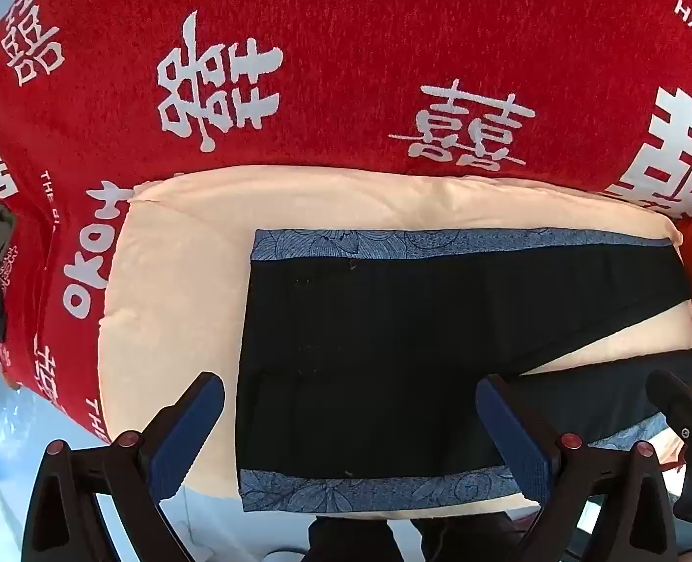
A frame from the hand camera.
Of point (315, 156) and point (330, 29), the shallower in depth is point (330, 29).
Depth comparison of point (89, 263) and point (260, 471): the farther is point (89, 263).
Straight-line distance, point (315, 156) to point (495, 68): 273 mm.
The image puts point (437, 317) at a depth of 356 mm.
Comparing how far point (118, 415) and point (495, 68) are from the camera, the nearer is point (495, 68).
